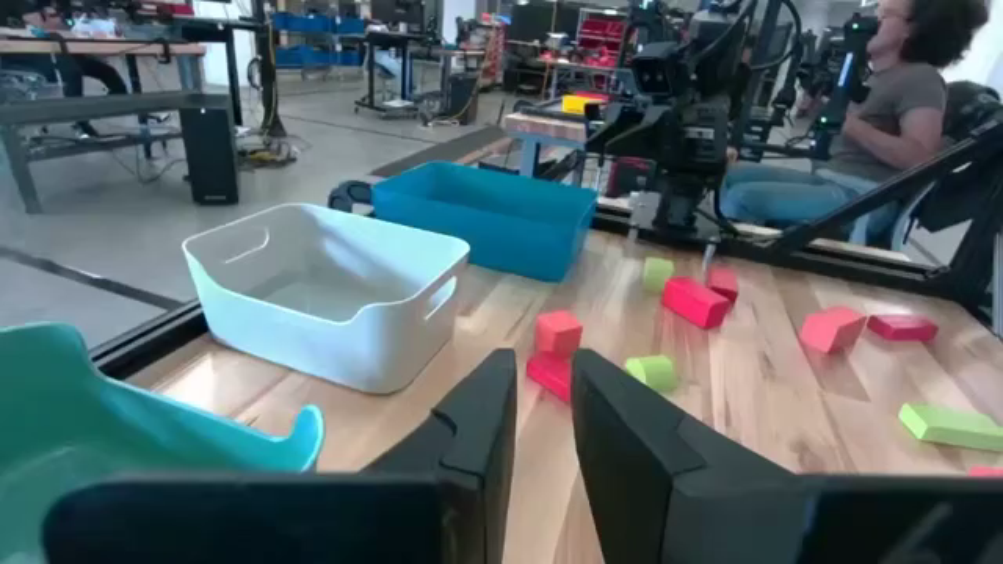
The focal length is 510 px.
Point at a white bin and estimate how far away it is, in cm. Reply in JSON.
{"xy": [326, 292], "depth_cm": 49.0}
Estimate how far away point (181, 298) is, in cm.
207.9
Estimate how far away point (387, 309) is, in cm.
32.7
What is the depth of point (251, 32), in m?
3.86
